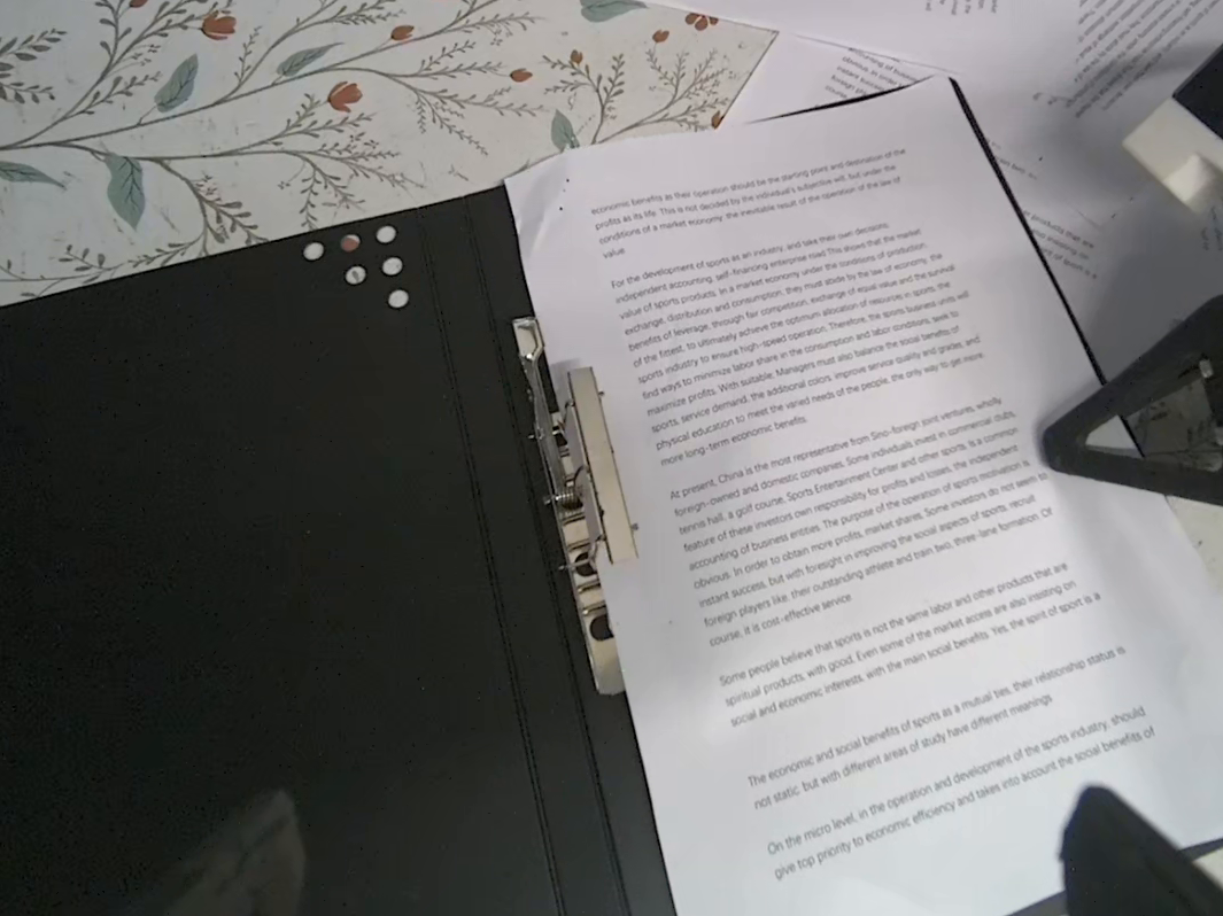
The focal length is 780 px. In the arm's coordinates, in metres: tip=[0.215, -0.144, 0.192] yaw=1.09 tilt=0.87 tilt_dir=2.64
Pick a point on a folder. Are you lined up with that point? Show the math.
Folder: pixel (113, 597)
Going straight down, the gripper lands at: (660, 781)
Gap right in the image ≈ -0.195 m
Gap up in the image ≈ 0.057 m
Image right, in the arm's axes = (cos(yaw), sin(yaw)) = (cos(1.09), sin(1.09)) = (0.462, 0.887)
Image up, in the arm's axes = (-sin(yaw), cos(yaw)) = (-0.887, 0.462)
Move = gap right × image right + gap up × image up = -0.195 × (0.462, 0.887) + 0.057 × (-0.887, 0.462) = (-0.141, -0.147) m
Goal = tip + move = (0.215, -0.144) + (-0.141, -0.147) = (0.074, -0.291) m
Distance to move = √((-0.141)² + (-0.147)²) = 0.204 m
Lined up (within 0.02 m)? 0.204 ≥ 0.02, so no
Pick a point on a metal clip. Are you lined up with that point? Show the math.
Metal clip: pixel (589, 514)
Going straight down, the gripper lands at: (660, 781)
Gap right in the image ≈ -0.025 m
Gap up in the image ≈ 0.083 m
Image right, in the arm's axes = (cos(yaw), sin(yaw)) = (cos(1.09), sin(1.09)) = (0.462, 0.887)
Image up, in the arm's axes = (-sin(yaw), cos(yaw)) = (-0.887, 0.462)
Move = gap right × image right + gap up × image up = -0.025 × (0.462, 0.887) + 0.083 × (-0.887, 0.462) = (-0.085, 0.016) m
Goal = tip + move = (0.215, -0.144) + (-0.085, 0.016) = (0.130, -0.128) m
Distance to move = √((-0.085)² + 0.016²) = 0.086 m
Lined up (within 0.02 m)? 0.086 ≥ 0.02, so no
